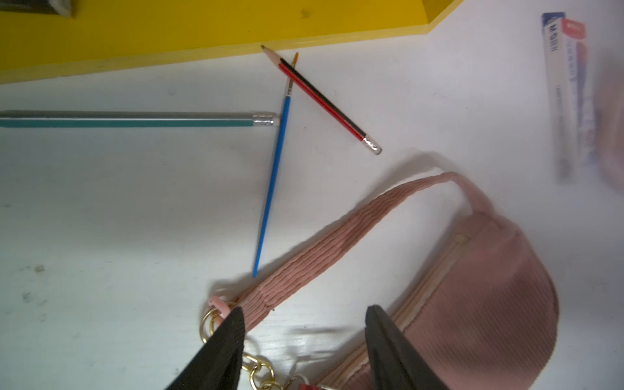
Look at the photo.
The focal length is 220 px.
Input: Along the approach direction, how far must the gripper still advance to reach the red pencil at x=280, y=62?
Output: Approximately 123 mm.
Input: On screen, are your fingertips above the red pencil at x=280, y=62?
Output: No.
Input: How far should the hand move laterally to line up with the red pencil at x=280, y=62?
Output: Left by 20 mm.
